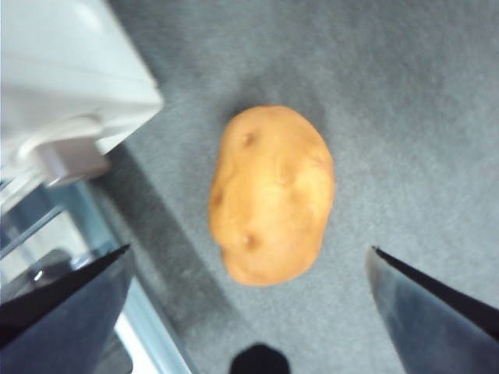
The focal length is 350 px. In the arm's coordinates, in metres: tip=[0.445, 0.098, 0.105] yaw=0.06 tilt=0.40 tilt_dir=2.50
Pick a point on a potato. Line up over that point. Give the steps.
Potato: pixel (270, 194)
Where the gripper would land: (276, 233)
Offset right in the picture ≈ -0.003 m
Offset up in the picture ≈ 0.018 m
Picture right, in the arm's axes = (cos(yaw), sin(yaw)) = (cos(0.06), sin(0.06)) = (0.998, 0.060)
Picture up, in the arm's axes = (-sin(yaw), cos(yaw)) = (-0.060, 0.998)
Move = offset right * picture right + offset up * picture up = -0.003 * (0.998, 0.060) + 0.018 * (-0.060, 0.998) = (-0.004, 0.018) m
New position = tip + move = (0.445, 0.098) + (-0.004, 0.018) = (0.441, 0.116) m
Distance to move = sqrt((-0.004)^2 + 0.018^2) = 0.018 m
Lined up already (within 0.02 m)? 0.018 < 0.02, so yes
